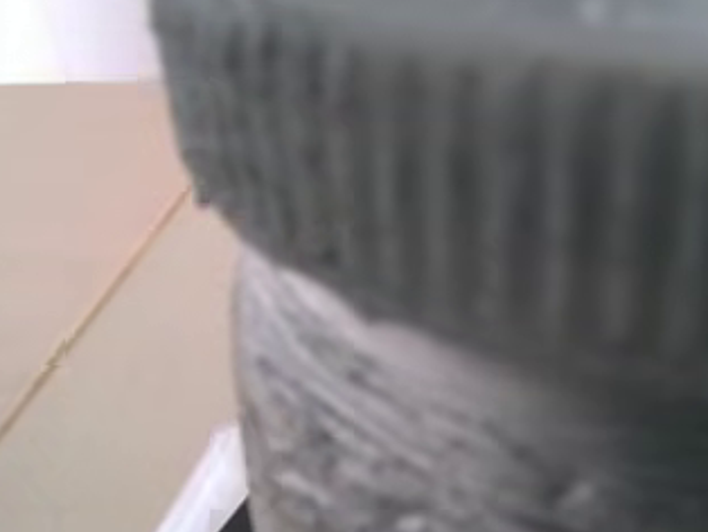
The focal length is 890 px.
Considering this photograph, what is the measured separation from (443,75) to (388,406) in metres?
0.02

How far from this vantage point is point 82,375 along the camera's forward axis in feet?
1.29

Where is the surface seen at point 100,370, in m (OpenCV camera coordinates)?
(-0.106, 0.045, 0.395)

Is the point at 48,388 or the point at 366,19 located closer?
the point at 366,19

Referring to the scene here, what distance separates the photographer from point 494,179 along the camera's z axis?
0.153 feet

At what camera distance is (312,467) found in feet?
0.20

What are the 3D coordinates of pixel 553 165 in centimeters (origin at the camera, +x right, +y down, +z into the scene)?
(1.0, -0.5, 4.5)

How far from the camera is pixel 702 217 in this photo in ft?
0.14

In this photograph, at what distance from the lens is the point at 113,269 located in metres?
0.47

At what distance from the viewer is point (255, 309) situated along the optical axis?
64 millimetres

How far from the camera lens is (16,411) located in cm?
37.7

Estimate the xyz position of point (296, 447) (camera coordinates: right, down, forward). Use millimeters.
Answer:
(-4, 13, 63)

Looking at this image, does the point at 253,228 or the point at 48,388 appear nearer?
the point at 253,228

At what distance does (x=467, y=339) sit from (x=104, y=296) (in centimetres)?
41.5

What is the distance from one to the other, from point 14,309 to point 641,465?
431mm

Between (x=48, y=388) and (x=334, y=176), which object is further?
(x=48, y=388)

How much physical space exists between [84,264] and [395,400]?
443 mm

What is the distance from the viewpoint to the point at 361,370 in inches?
2.27

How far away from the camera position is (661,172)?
43mm

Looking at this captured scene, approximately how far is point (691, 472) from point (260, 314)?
3.1 centimetres
